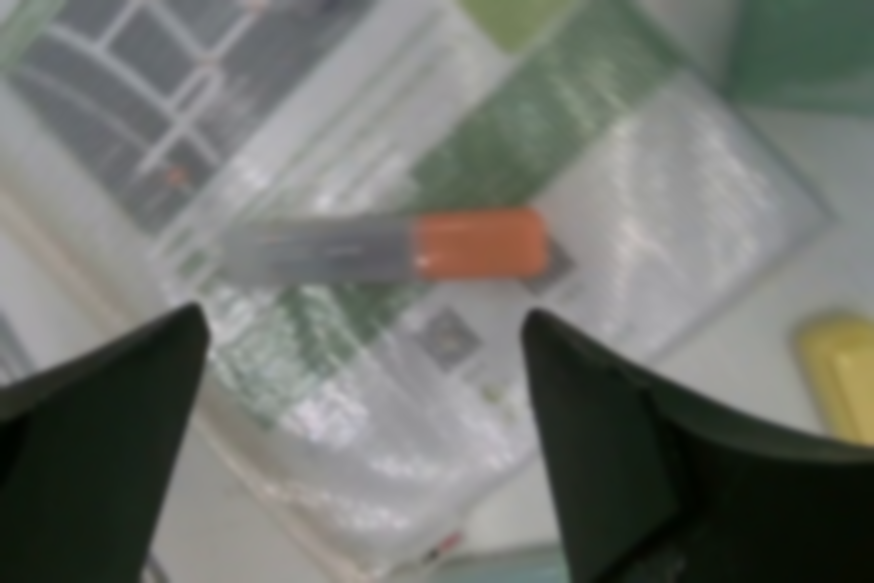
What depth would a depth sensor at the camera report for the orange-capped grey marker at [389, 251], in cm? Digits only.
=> 22.0
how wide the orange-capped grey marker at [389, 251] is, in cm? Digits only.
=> 2.6
